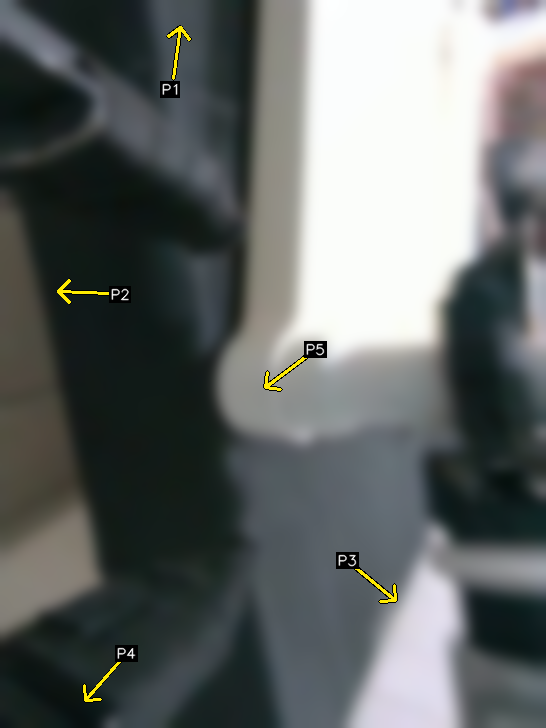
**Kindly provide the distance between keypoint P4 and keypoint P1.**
0.252 metres.

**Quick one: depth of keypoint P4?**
0.060 metres.

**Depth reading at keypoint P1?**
0.211 metres.

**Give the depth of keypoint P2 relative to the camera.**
0.243 metres.

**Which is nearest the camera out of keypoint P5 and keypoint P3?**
Keypoint P5.

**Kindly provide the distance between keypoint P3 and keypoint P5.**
0.357 metres.

